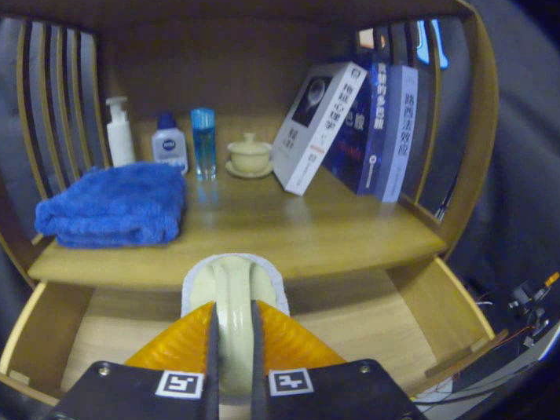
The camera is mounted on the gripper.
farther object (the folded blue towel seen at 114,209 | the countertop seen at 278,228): the countertop
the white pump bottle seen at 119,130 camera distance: 0.361 m
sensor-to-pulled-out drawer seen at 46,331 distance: 0.167 m
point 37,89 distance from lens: 0.175 m
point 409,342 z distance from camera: 0.280 m
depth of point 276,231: 0.313 m
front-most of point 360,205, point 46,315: point 46,315
